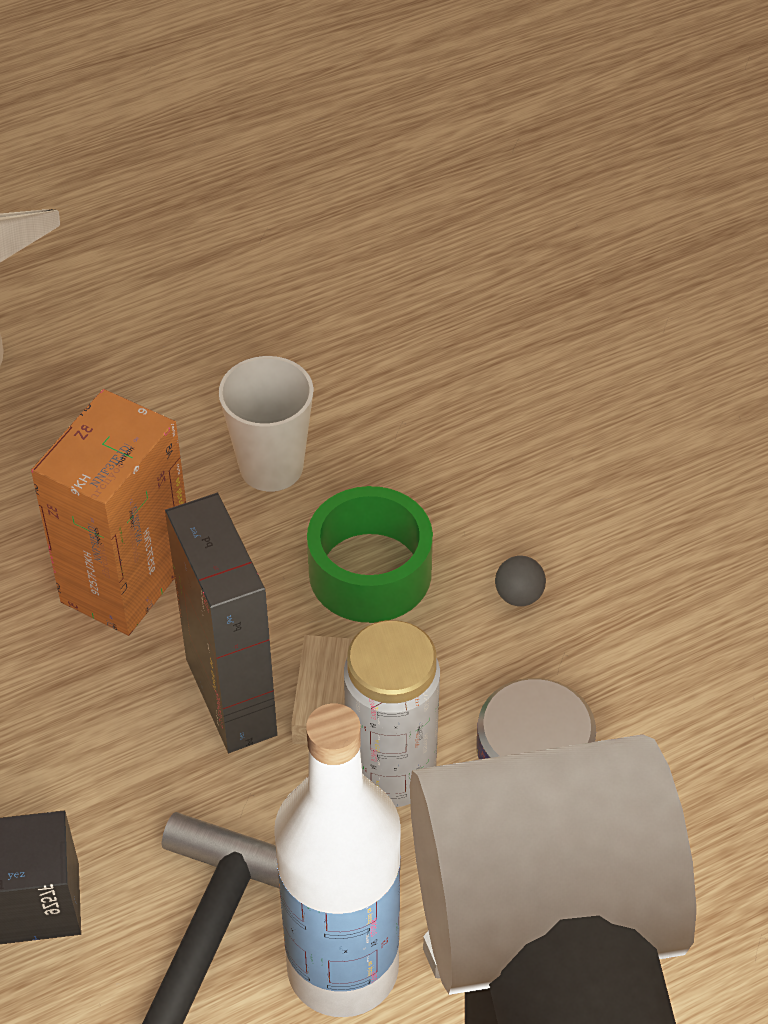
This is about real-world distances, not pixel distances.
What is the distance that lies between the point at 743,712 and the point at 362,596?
296 mm

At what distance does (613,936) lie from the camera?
692 mm

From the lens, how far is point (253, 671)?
1.349 m

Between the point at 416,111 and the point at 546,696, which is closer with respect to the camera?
the point at 546,696

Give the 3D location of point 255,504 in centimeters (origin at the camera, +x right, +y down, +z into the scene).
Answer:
(-10.3, -0.6, 156.1)

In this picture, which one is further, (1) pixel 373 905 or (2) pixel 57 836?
(2) pixel 57 836

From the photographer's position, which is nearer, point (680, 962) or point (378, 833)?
point (378, 833)

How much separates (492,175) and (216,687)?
2.155ft

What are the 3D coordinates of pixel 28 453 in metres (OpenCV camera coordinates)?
(-0.292, -0.048, 1.595)

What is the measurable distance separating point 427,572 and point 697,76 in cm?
67.8

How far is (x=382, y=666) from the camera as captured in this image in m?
1.283

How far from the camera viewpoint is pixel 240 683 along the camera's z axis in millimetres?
1354

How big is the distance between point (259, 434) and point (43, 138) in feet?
1.642

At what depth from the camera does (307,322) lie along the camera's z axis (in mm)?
1687

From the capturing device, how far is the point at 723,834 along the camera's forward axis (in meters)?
1.375

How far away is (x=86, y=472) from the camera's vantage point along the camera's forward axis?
4.501ft

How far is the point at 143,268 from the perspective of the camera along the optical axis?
5.671 ft

